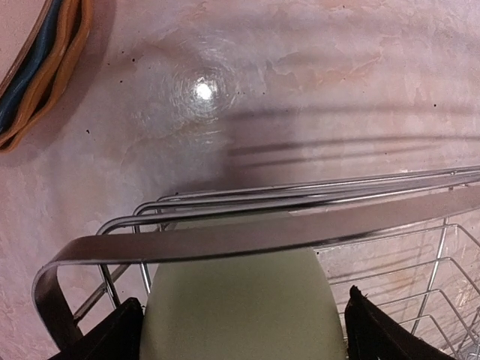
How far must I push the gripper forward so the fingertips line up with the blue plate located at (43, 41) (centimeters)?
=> About 5.3 centimeters.
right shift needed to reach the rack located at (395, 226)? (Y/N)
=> Y
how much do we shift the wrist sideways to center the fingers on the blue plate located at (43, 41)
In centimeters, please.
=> 9.9 centimeters left, approximately.
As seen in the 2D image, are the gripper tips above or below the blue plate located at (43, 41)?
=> The gripper tips appear below the blue plate located at (43, 41) in the 2D image.
